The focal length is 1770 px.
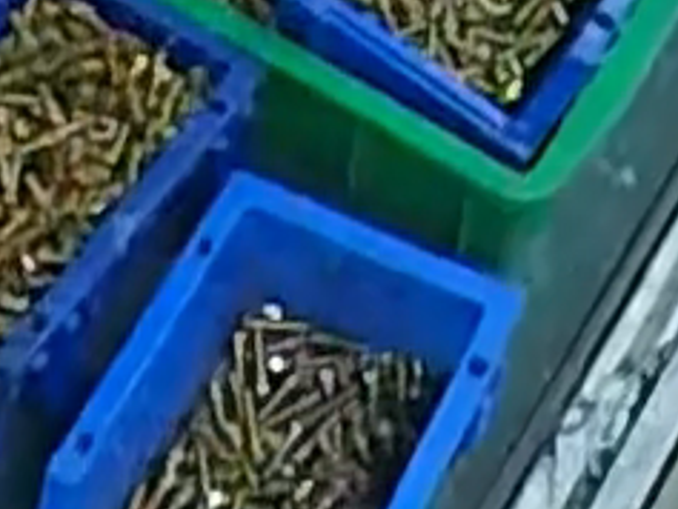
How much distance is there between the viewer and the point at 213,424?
2.054 feet

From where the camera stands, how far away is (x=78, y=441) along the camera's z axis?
0.547 m

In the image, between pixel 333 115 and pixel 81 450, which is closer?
pixel 81 450

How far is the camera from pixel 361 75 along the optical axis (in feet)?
2.022

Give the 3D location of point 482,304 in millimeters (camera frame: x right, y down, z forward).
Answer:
(47, 17, 585)

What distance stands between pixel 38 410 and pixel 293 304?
0.097 meters

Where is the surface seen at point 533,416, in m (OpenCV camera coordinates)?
(0.072, 0.060, 0.656)

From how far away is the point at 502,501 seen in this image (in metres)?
0.644

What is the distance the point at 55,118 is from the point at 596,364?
22.1 centimetres

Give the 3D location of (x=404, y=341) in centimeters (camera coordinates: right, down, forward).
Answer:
(2.3, 3.1, 63.2)

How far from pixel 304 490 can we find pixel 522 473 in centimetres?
9.0

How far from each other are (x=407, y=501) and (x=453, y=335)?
0.087m

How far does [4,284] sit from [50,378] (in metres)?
0.041

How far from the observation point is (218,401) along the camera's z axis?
63.0 cm

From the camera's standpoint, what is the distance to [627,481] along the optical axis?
657 mm

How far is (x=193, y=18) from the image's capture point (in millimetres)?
631

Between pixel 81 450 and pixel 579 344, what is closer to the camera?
pixel 81 450

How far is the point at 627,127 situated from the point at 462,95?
9.4 cm

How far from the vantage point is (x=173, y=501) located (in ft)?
2.012

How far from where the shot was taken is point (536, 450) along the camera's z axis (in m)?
0.658
